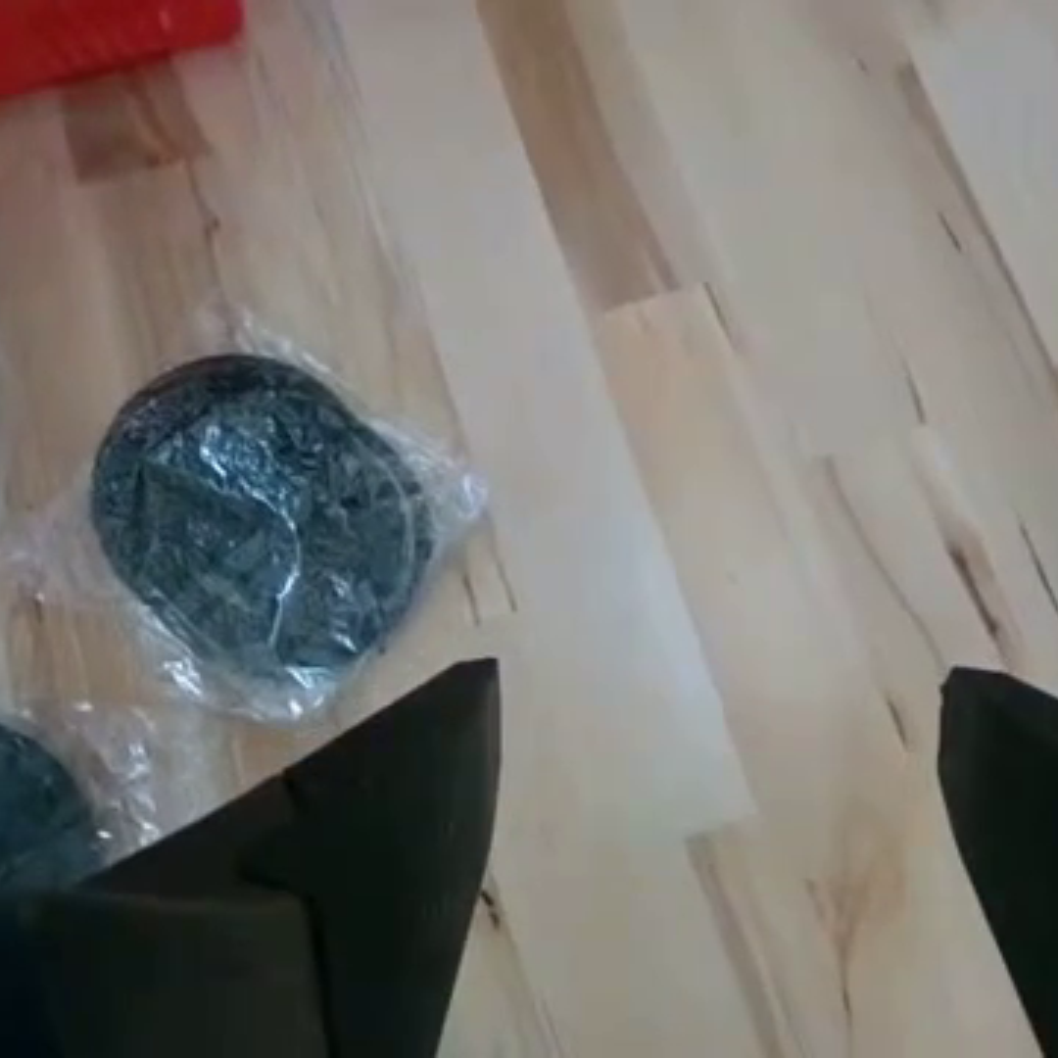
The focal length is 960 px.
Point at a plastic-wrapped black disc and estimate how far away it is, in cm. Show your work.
Location: (260, 501)
Endpoints: (159, 617), (358, 418)
Size in the image = sqrt((358 - 159)^2 + (617 - 418)^2) = 281 px
Real size: about 7.4 cm
Distance from the camera = focal length * real size / size in the image = 960 * 7.4 / 281 = 25.3 cm
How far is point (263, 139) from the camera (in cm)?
28.9
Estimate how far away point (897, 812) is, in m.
0.253
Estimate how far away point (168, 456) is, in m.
0.254
